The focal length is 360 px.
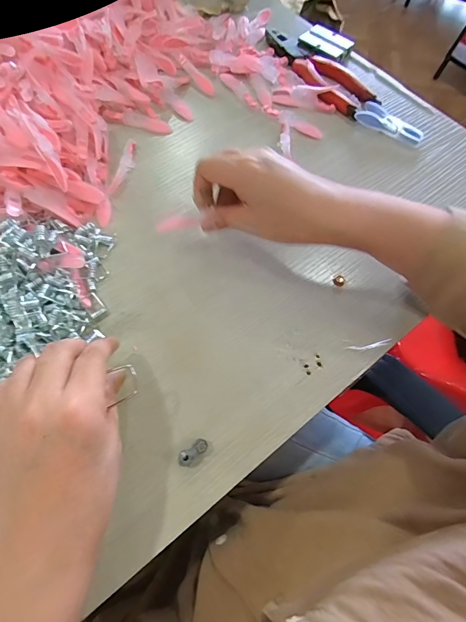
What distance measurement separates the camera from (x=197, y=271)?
338 mm

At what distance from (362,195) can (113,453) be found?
9.30 inches

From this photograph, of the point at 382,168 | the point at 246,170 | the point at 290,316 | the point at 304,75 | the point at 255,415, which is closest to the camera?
the point at 246,170

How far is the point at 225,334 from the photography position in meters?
0.316

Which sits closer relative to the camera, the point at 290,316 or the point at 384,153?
the point at 290,316

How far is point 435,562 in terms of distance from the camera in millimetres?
183

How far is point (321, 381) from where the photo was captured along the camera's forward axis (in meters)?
0.296

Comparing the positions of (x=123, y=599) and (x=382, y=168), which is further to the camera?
(x=382, y=168)

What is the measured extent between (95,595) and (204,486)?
0.089m

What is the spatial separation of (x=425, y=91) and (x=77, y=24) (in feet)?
6.354

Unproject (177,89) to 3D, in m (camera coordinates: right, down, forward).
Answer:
(-0.069, -0.274, 0.445)

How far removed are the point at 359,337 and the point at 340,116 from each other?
278mm

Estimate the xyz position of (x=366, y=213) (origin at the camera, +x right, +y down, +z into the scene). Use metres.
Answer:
(0.091, -0.066, 0.244)

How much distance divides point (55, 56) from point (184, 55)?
6.01 inches

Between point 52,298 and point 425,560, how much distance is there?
0.309 m

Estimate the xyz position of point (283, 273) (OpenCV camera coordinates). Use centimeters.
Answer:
(4.8, -3.5, 33.8)

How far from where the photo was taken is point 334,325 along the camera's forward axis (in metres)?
0.317

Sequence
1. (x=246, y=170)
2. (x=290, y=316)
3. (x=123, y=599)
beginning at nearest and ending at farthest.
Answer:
(x=246, y=170)
(x=290, y=316)
(x=123, y=599)

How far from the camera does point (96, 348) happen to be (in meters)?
0.238

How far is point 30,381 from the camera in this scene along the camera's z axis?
0.211 meters

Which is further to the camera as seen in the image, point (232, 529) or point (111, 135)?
point (111, 135)

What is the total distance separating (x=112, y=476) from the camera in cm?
21.0

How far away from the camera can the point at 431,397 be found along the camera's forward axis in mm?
399
